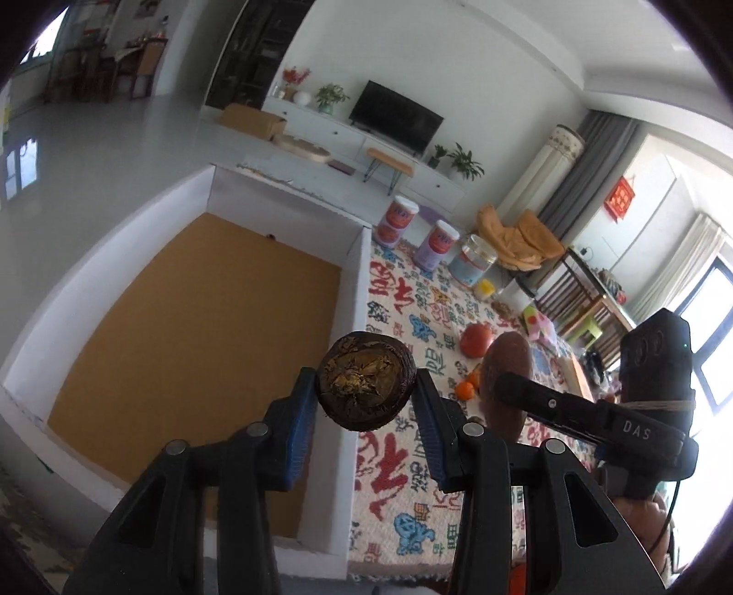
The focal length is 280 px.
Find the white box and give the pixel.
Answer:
(358, 275)

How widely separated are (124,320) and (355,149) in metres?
2.857

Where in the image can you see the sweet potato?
[504, 367]

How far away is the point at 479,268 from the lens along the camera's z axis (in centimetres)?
67.0

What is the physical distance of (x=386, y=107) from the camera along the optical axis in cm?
240.1

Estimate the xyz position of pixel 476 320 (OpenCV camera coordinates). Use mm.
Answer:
(276, 42, 649)

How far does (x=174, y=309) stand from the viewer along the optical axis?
0.304m

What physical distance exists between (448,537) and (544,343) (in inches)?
26.89

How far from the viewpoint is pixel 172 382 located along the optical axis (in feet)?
0.810

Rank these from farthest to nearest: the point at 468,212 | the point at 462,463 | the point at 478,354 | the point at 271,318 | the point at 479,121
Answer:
the point at 468,212 → the point at 479,121 → the point at 478,354 → the point at 271,318 → the point at 462,463

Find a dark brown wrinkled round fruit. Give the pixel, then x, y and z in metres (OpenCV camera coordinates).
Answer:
(365, 381), at (0.001, 0.028, 0.099)

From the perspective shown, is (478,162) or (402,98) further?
(478,162)

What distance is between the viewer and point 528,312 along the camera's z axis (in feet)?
2.475

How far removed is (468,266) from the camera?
675 mm

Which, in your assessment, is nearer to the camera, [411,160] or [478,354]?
[478,354]

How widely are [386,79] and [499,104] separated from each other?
121.1cm

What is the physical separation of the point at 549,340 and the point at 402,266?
533mm

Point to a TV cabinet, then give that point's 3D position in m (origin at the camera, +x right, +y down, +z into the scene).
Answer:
(367,131), at (0.049, -1.837, 2.636)

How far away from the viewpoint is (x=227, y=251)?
41.6 cm

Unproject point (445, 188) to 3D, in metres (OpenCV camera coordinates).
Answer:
(0.873, -1.217, 2.755)

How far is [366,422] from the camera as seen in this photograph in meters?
0.099
